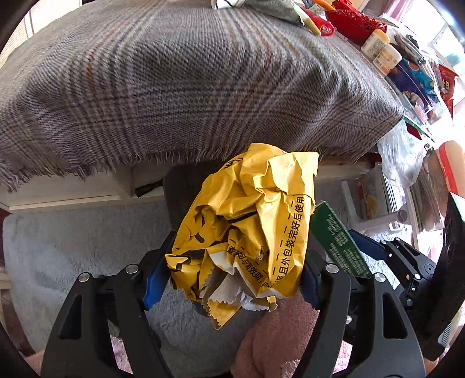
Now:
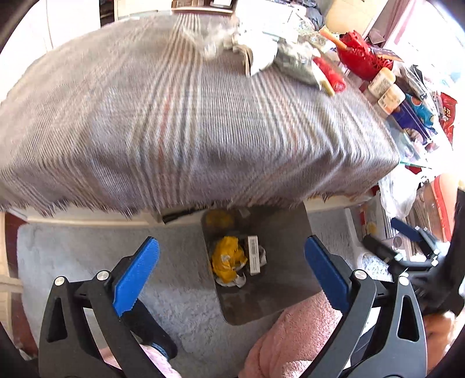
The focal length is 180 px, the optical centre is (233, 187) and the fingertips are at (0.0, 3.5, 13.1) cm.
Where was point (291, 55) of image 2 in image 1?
out of view
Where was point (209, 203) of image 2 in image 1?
[172, 155]
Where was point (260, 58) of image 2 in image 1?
out of view
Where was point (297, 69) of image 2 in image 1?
[274, 5]
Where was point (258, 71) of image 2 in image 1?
[227, 6]
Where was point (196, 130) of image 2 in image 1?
[134, 39]
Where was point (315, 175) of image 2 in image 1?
[304, 107]
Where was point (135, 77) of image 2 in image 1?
[93, 24]
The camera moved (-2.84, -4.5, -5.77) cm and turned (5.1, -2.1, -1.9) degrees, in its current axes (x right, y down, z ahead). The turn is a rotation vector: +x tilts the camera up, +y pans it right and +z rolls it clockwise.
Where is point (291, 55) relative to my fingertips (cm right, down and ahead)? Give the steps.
Match in image 1: out of view, so can't triangulate
Depth ≈ 20.6 cm
Right of the camera ≈ 8.8 cm
Down from the camera ≈ -19.9 cm
Offset = (right, down, depth) - fingertips = (8.8, -19.9, 20.6) - (0.0, 3.5, 13.1) = (8.8, -23.4, 7.5) cm
Between the fingers? no
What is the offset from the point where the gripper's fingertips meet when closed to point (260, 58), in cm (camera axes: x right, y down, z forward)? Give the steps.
Match in image 1: out of view, so can't triangulate
Depth ≈ 18.3 cm
Right of the camera ≈ 3.4 cm
Down from the camera ≈ -16.3 cm
Offset = (right, down, depth) - fingertips = (3.4, -16.3, 18.3) - (0.0, 3.5, 13.1) = (3.4, -19.8, 5.2) cm
Between the fingers? no
